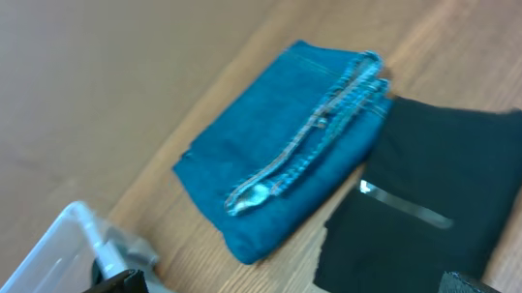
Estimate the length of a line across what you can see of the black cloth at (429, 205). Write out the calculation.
Actual span ≈ 14.4 cm
Opposite edges: (364, 170), (496, 241)
Span in pixels = √((496 - 364)² + (241 - 170)²) = 150 px
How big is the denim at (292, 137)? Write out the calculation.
Actual span ≈ 32.7 cm
Opposite edges: (210, 220), (375, 54)
Span in pixels = √((375 - 210)² + (220 - 54)²) = 234 px
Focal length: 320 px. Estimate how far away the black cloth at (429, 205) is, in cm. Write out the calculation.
Distance from the camera = focal length × actual span / span in pixels = 320 × 14.4 / 150 = 30.7 cm
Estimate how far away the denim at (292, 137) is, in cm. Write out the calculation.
Distance from the camera = focal length × actual span / span in pixels = 320 × 32.7 / 234 = 44.7 cm
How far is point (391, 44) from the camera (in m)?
0.483
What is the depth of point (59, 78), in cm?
53.3
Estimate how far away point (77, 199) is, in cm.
62.5
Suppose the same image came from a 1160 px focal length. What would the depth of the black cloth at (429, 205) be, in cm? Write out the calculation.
Distance from the camera = focal length × actual span / span in pixels = 1160 × 14.4 / 150 = 111.4 cm
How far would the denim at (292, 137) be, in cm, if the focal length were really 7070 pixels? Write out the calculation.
Distance from the camera = focal length × actual span / span in pixels = 7070 × 32.7 / 234 = 988.0 cm
